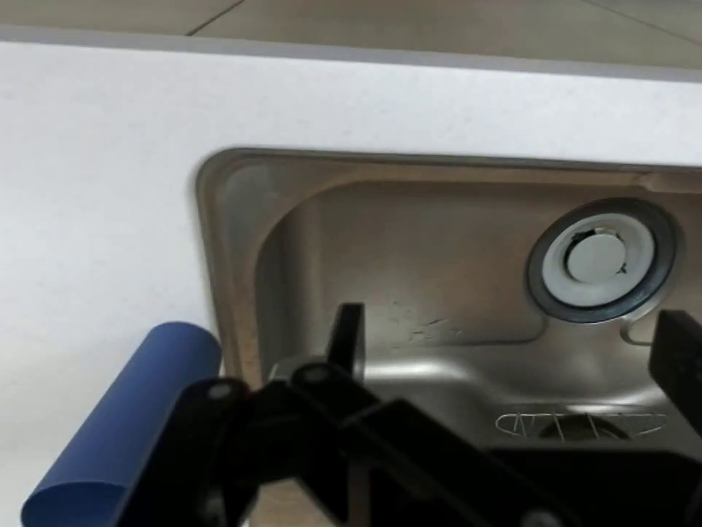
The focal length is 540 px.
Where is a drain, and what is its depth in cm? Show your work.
Pixel: (602, 258)
Edges: (529, 291), (677, 230)
Apparent size = √((677 − 529)² + (291 − 230)²) = 160 px
Real size ≈ 19.5 cm
Depth = focal length × real size / apparent size = 540 × 19.5 / 160 = 65.8 cm
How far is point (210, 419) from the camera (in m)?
0.098
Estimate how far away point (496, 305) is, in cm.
69.8
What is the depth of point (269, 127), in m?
0.335
